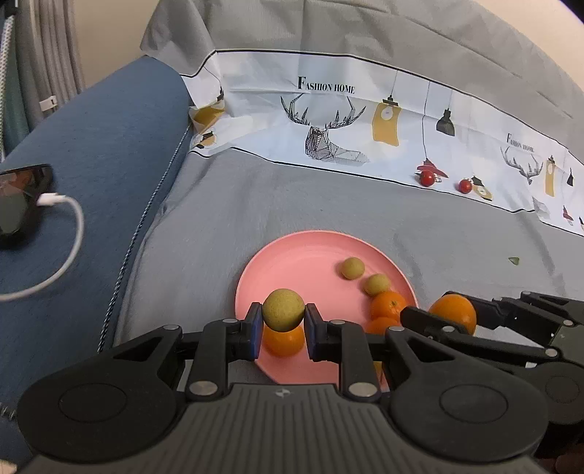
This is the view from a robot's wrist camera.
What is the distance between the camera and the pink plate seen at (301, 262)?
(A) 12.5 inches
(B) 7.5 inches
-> A
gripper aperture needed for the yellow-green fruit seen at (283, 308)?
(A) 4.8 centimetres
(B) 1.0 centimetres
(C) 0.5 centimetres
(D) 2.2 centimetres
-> D
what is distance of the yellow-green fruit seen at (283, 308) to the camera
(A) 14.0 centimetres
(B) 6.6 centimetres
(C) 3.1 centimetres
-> A
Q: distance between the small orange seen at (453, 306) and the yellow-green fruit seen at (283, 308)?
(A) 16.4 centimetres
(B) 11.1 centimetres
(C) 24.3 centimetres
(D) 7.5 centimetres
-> B
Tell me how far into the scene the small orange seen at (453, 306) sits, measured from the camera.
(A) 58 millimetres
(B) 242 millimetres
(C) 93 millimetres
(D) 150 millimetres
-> D
